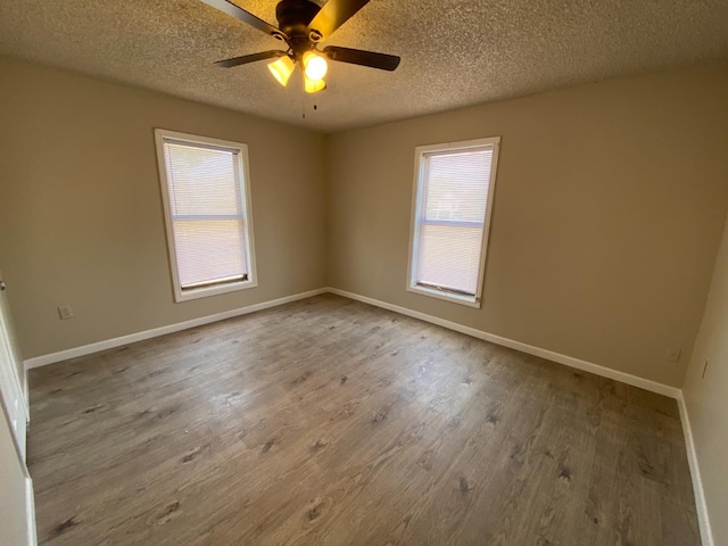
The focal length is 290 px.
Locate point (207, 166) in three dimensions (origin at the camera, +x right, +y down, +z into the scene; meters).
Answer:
(-1.72, -1.17, 3.24)

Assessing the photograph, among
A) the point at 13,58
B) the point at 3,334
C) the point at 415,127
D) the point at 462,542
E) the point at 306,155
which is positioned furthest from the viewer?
the point at 306,155

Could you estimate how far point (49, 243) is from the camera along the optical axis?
95.3 inches

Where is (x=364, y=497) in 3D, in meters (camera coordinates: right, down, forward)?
(0.00, 1.10, 1.44)

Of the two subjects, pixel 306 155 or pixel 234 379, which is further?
pixel 306 155

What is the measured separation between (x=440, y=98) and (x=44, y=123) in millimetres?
3274

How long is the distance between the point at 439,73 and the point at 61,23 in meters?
2.38

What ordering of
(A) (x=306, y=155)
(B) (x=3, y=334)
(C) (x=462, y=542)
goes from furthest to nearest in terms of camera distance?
(A) (x=306, y=155) → (B) (x=3, y=334) → (C) (x=462, y=542)

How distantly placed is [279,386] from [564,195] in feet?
9.40

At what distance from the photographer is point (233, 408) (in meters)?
2.03

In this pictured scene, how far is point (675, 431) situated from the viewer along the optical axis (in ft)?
6.21

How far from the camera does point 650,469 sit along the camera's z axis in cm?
162

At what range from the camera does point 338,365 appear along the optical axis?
2613mm

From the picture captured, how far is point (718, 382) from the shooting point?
5.04ft

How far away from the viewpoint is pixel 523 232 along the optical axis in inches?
110

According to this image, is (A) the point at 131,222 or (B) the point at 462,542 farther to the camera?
(A) the point at 131,222

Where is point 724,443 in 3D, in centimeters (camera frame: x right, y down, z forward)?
(160, 76, 131)

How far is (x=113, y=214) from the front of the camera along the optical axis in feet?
8.80

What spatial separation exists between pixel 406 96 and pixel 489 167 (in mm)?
1061

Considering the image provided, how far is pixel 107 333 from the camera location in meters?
2.81

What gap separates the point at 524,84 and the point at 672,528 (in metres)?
2.89

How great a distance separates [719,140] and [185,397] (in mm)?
4055

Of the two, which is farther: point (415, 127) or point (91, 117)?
point (415, 127)
